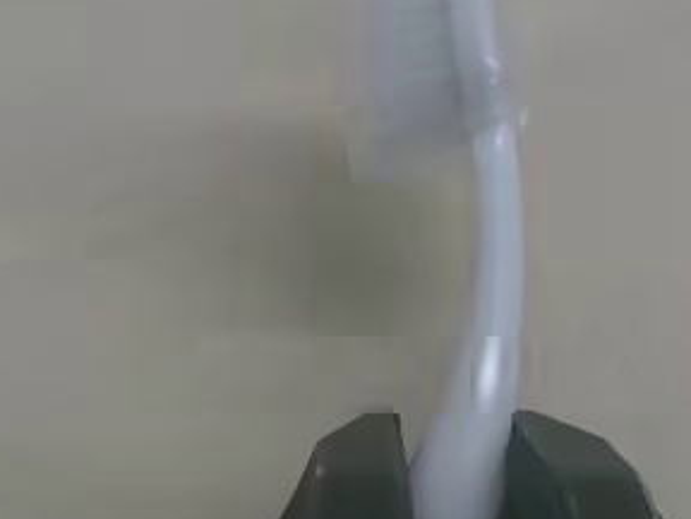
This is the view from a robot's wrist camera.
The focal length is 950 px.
Relative to the camera, is point (521, 493) nearer than point (473, 162)? Yes or no?
=> yes
Relative to the camera, is point (425, 3) nearer than point (454, 493)? Yes or no?
=> no
What's the depth of point (507, 111) in this frame? Report lengths in m. No need to be exact. Tell me briefly.
=> 0.11 m from the camera.
how far apart point (473, 162) and point (454, 493)
Report lengths in m. No need to be exact. Answer in a sentence.
=> They're about 0.04 m apart.
Distance between point (521, 493) and point (507, 111) please
Report lengths in m. No need to be exact. Tell me briefly.
=> ~0.05 m
